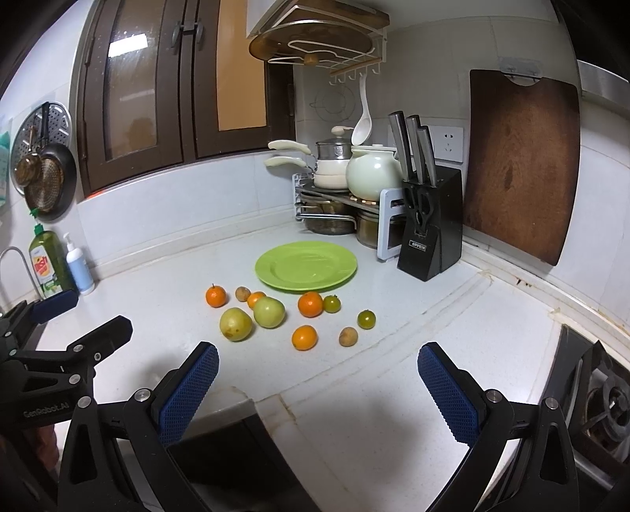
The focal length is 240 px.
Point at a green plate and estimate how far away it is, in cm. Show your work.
Pixel: (298, 265)
Edge pixels: (254, 268), (357, 263)
Span in pixels = √((357 − 254)² + (268 − 263)²) = 103 px
Actual span ≈ 21.8 cm
Depth = focal length × actual span ÷ span in pixels = 240 × 21.8 ÷ 103 = 50.8 cm
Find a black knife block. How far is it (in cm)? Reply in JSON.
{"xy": [434, 249], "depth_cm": 43.7}
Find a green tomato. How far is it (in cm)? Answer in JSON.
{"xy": [366, 319], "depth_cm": 35.5}
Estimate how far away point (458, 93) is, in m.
0.387
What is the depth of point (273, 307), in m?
0.357
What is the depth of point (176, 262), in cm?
59.4
